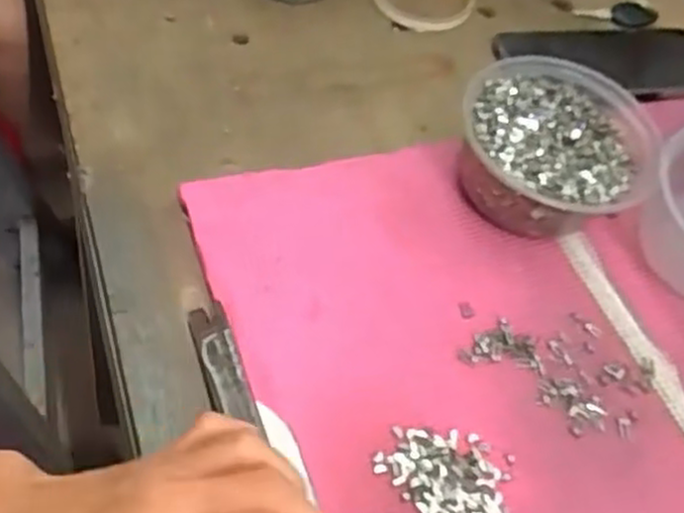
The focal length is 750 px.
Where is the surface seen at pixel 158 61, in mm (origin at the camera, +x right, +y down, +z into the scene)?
(-134, -142, 530)

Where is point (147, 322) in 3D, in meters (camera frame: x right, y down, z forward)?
(-0.110, 0.037, 0.416)

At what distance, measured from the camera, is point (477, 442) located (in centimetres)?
41.6

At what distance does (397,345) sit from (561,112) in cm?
18.7

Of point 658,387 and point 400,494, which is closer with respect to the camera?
point 400,494

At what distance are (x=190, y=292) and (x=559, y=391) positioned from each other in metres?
0.210

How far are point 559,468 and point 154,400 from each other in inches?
8.36

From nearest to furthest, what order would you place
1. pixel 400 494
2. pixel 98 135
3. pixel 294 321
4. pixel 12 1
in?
1. pixel 400 494
2. pixel 294 321
3. pixel 98 135
4. pixel 12 1

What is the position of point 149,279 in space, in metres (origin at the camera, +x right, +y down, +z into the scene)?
(-0.114, 0.014, 0.436)

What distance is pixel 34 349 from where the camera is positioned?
983 mm

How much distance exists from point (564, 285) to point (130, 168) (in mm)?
276

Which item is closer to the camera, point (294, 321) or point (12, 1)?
point (294, 321)

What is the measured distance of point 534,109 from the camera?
1.624ft

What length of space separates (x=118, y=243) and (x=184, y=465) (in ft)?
0.591

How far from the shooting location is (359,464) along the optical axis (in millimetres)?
396

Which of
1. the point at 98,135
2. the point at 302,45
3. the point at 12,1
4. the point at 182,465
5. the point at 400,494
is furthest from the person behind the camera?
the point at 12,1

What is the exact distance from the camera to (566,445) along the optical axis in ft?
1.412

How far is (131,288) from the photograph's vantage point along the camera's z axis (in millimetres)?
429

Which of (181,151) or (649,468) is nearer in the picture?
(649,468)

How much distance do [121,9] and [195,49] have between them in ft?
0.216

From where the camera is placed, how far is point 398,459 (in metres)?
0.400

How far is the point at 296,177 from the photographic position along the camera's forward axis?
48.7cm

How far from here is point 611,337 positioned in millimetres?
473
